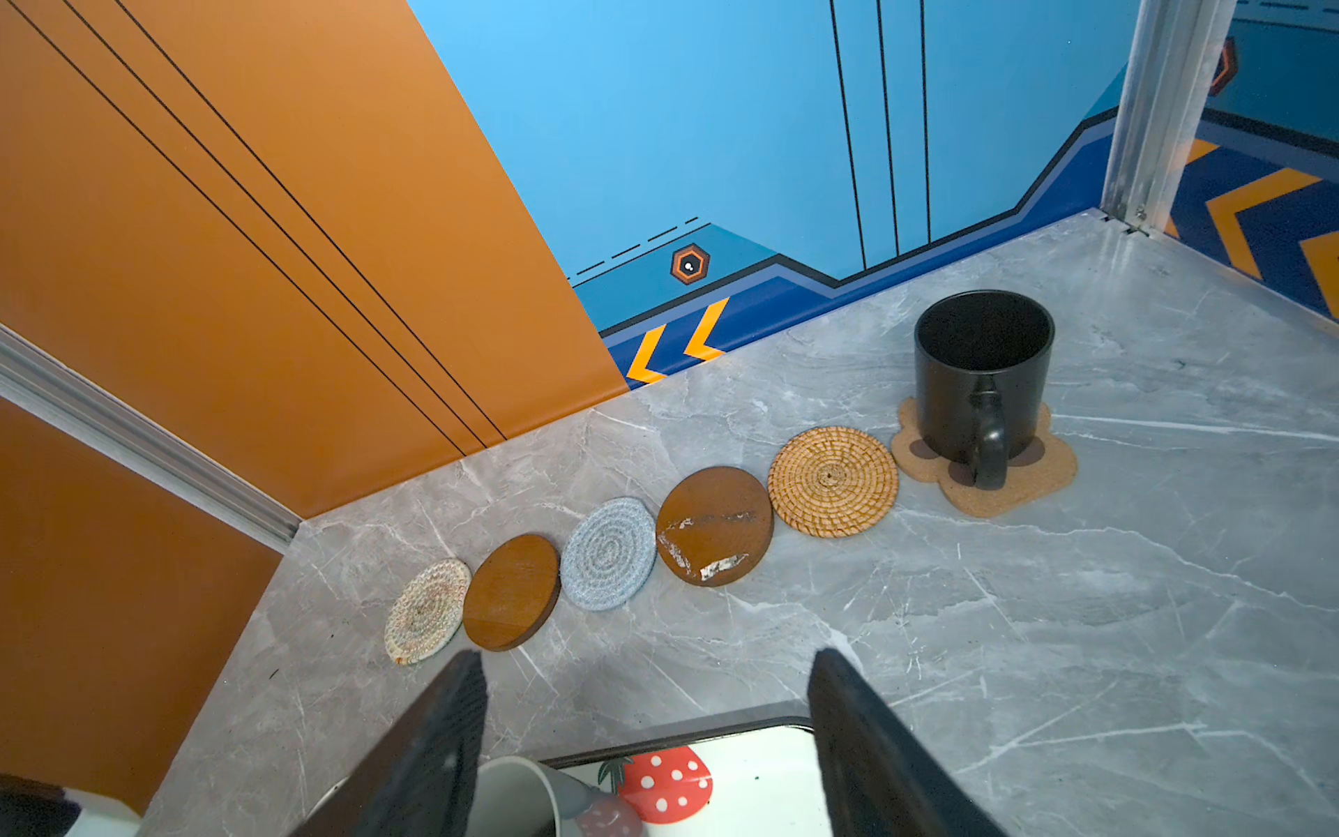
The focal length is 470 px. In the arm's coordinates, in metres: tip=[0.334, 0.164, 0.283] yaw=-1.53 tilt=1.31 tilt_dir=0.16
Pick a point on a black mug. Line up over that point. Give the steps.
Black mug: at (982, 377)
Spot straight below the gripper: below the image
Gap right in the image: about 0.158 m
Gap up in the image: about 0.200 m
Image right, in the arm's axes = (cos(yaw), sin(yaw)) = (cos(-1.53), sin(-1.53)) = (0.041, -0.999)
Image up, in the arm's axes = (-sin(yaw), cos(yaw)) = (0.999, 0.041)
Move = gap right * image right + gap up * image up = 0.158 * (0.041, -0.999) + 0.200 * (0.999, 0.041) = (0.206, -0.150) m
Target = tip + move = (0.334, 0.164) + (0.206, -0.150) = (0.540, 0.014) m
Length of the move = sqrt(0.206^2 + (-0.150)^2) = 0.255 m
Lined up to begin with (within 0.02 m)? 0.255 >= 0.02, so no
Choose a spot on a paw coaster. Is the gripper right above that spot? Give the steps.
Paw coaster: at (1029, 485)
Spot straight below the gripper: below the image
Gap right in the image: about 0.180 m
Gap up in the image: about 0.176 m
Image right, in the arm's axes = (cos(yaw), sin(yaw)) = (cos(-1.53), sin(-1.53)) = (0.041, -0.999)
Image up, in the arm's axes = (-sin(yaw), cos(yaw)) = (0.999, 0.041)
Move = gap right * image right + gap up * image up = 0.180 * (0.041, -0.999) + 0.176 * (0.999, 0.041) = (0.183, -0.173) m
Target = tip + move = (0.334, 0.164) + (0.183, -0.173) = (0.517, -0.009) m
Length of the move = sqrt(0.183^2 + (-0.173)^2) = 0.252 m
Lined up (within 0.02 m)? 0.252 >= 0.02, so no
